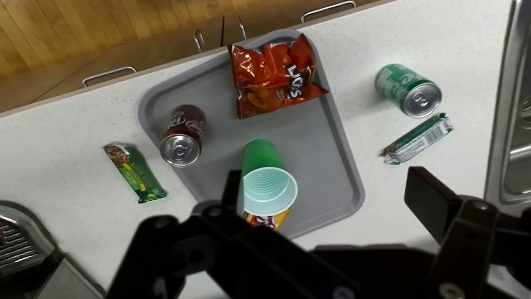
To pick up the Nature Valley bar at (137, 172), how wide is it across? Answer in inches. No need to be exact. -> 2 in.
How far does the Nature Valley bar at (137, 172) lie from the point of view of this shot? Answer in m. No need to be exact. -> 0.52 m.
